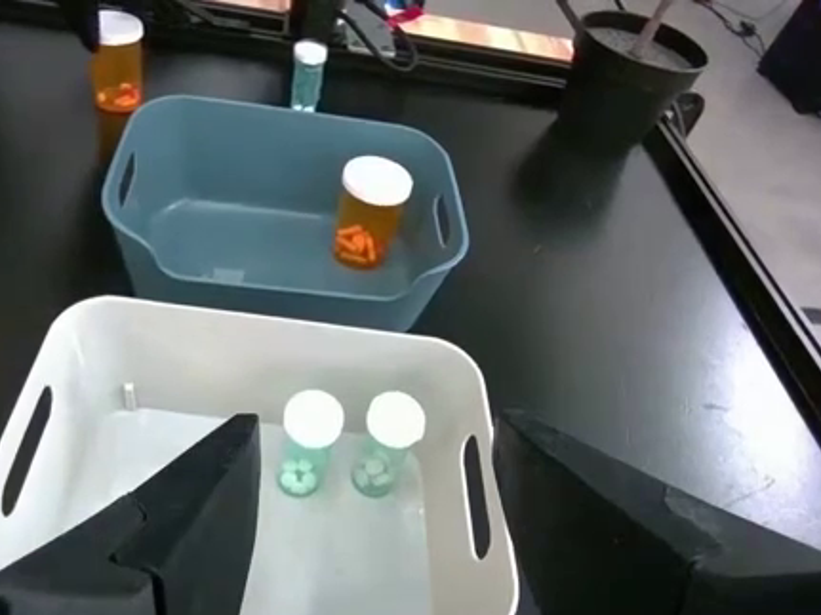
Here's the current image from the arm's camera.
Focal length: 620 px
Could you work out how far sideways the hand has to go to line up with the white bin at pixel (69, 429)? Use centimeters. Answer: Left 13.3 centimetres.
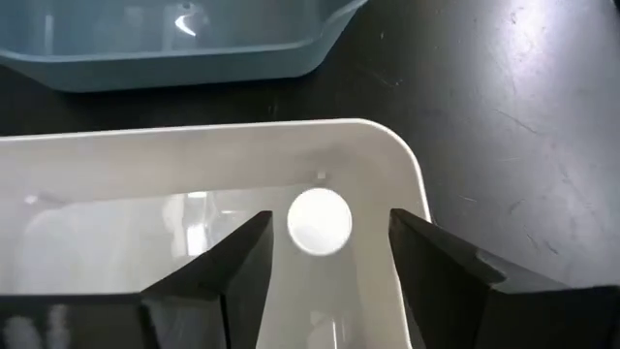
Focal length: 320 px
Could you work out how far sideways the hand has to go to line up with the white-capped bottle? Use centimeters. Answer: Left 0.6 centimetres.
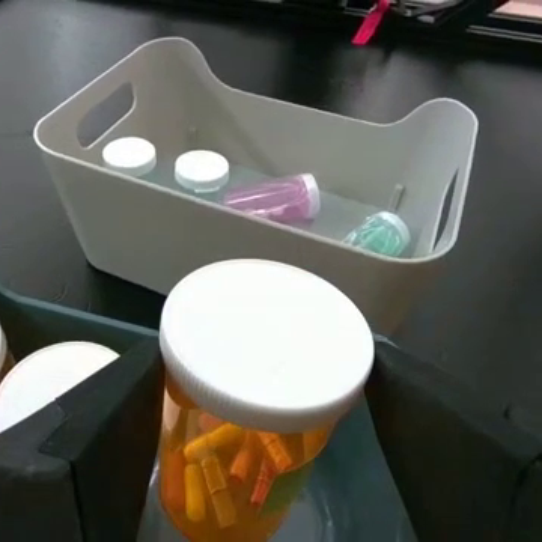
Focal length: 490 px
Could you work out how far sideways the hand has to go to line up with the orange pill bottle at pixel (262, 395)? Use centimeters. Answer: Left 0.3 centimetres.
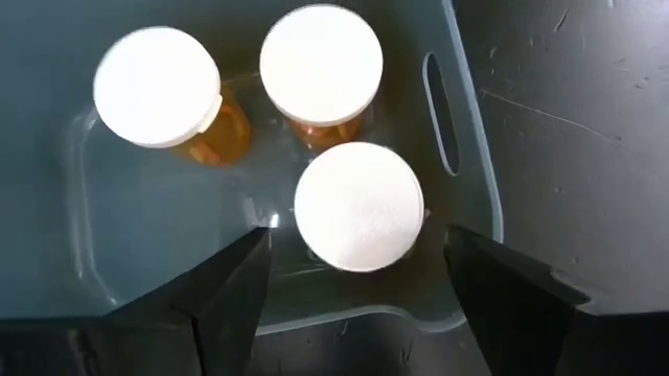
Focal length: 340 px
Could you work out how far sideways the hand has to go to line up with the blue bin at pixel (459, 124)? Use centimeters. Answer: Right 2.9 centimetres.
